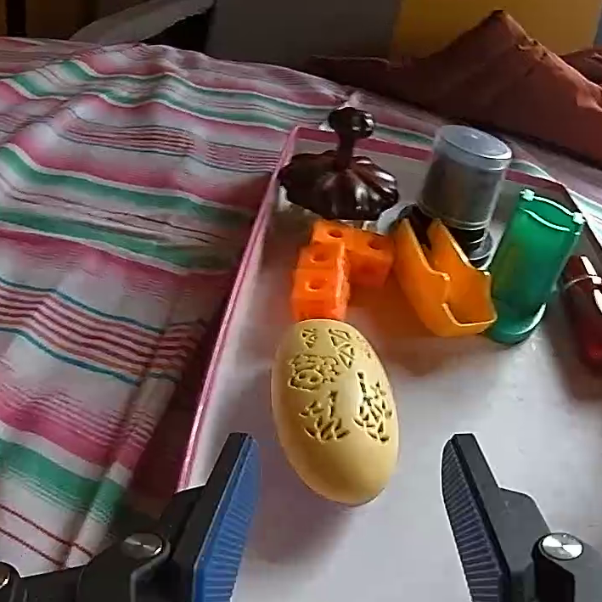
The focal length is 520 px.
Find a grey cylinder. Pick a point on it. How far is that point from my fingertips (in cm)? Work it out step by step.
Where the fingertips would meet: at (350, 441), depth ≈ 13.1 cm
Grey cylinder: at (466, 181), depth ≈ 25.3 cm
Forward = object depth − fingertip depth = 25.3 − 13.1 = 12.2 cm
Right of the fingertips ≈ 5.8 cm
Down from the fingertips ≈ -9.7 cm
Straight-line distance = √(forward² + right² + down²) = √(12.2² + 5.8² + (-9.7)²) = 16.6 cm
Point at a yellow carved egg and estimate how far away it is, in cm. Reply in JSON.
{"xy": [334, 412], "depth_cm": 15.1}
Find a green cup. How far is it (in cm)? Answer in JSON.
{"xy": [532, 266], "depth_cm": 23.5}
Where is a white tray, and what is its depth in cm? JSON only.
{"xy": [575, 461], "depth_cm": 19.3}
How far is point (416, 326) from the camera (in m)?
0.24
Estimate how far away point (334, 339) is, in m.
0.18
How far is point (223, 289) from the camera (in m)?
0.23
